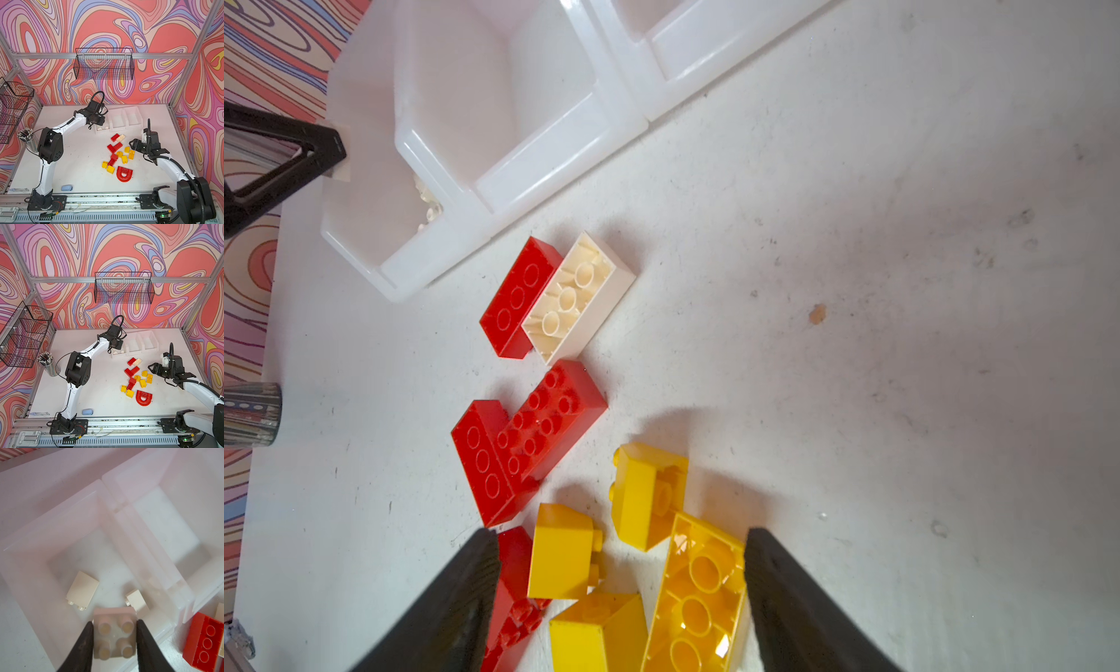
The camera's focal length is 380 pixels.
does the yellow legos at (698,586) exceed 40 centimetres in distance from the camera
Nope.
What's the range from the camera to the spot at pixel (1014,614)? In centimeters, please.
12.9 centimetres or so.
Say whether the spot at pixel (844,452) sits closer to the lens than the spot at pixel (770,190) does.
Yep.
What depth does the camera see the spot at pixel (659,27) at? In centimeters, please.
The spot at pixel (659,27) sits about 15.6 centimetres away.
